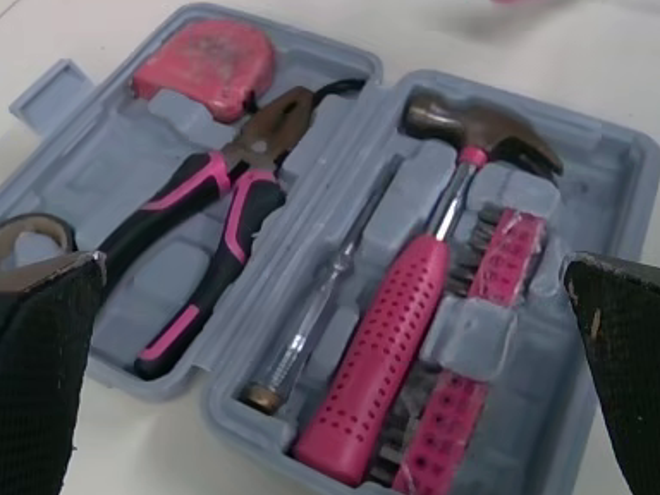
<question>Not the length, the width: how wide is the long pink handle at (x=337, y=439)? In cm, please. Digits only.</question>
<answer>2.2</answer>
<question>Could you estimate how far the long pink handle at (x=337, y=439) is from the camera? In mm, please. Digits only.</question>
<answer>219</answer>
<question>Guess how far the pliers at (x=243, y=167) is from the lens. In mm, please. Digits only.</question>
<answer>296</answer>
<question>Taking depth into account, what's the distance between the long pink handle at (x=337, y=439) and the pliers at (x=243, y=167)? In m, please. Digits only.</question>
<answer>0.127</answer>
